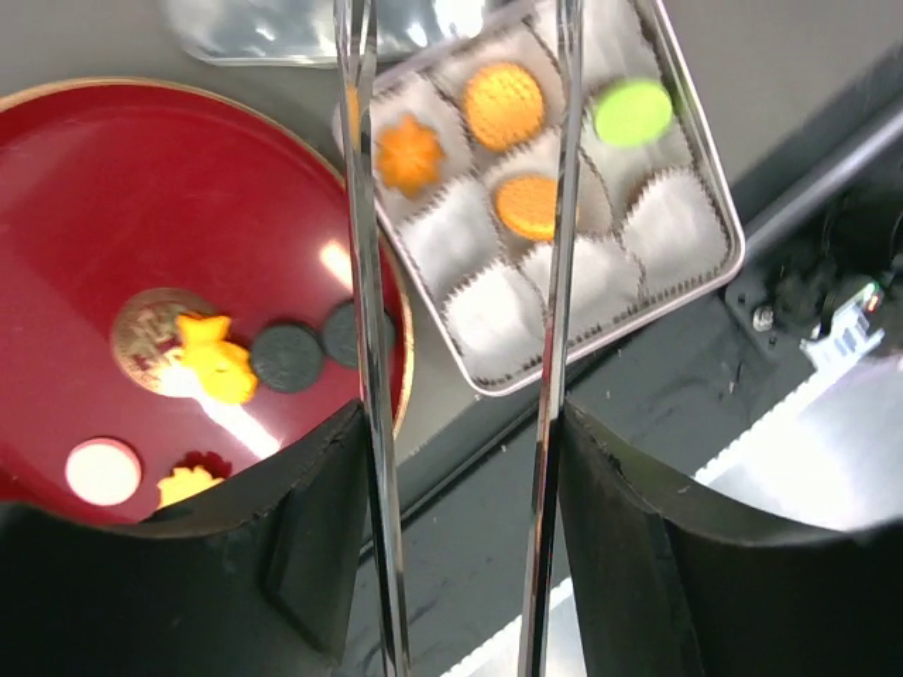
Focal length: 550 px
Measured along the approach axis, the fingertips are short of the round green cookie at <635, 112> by 0.23 m.
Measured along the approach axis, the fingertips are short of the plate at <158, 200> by 0.19 m.
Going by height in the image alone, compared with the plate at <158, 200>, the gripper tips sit lower.
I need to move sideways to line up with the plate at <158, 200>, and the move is 0.18 m left.
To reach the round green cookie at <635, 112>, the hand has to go right.
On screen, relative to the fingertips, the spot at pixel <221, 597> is lower.
